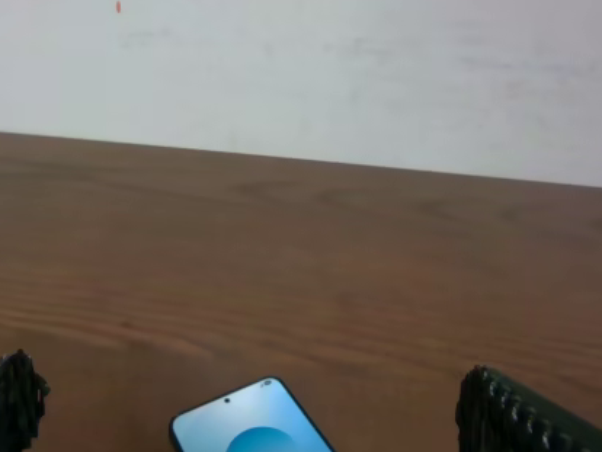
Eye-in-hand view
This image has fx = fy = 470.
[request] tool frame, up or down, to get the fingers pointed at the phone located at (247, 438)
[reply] It's down in the gripper's frame.
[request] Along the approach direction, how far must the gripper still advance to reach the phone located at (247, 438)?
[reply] I'd say 0.112 meters.
